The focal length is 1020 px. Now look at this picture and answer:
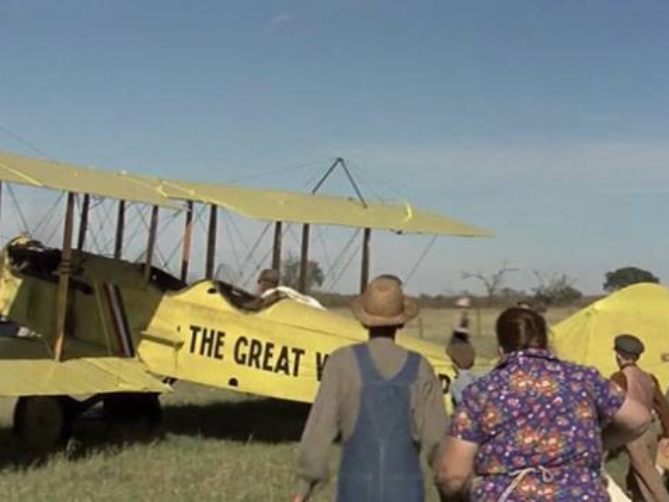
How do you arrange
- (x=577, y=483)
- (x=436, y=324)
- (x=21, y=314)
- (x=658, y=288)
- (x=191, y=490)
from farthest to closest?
1. (x=436, y=324)
2. (x=21, y=314)
3. (x=658, y=288)
4. (x=191, y=490)
5. (x=577, y=483)

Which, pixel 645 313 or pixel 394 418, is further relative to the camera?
pixel 645 313

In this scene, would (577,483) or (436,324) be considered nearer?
(577,483)

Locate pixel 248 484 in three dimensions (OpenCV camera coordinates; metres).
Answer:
(-0.62, 1.68, 7.33)

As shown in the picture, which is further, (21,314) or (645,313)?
(21,314)

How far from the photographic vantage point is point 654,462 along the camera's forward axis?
21.0ft

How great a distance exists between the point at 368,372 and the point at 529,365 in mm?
573

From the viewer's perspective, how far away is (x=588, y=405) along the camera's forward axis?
3.18 meters

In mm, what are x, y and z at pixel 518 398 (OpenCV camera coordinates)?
(560, 451, 3136)

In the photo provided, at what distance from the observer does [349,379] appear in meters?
3.49

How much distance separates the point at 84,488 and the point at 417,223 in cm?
659

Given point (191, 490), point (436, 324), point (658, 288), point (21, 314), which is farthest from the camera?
point (436, 324)

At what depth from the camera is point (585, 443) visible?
315cm

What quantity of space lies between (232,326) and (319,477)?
18.7 ft

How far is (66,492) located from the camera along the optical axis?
688 cm

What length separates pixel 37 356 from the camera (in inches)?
381

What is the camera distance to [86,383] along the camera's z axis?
339 inches

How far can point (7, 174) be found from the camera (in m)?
8.84

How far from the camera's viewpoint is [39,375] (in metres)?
8.56

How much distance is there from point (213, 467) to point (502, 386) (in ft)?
17.1

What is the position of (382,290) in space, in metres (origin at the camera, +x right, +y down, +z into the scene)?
(0.17, 0.14, 3.64)

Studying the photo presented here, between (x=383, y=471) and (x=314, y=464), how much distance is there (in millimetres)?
234

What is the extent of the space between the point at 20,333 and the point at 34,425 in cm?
424
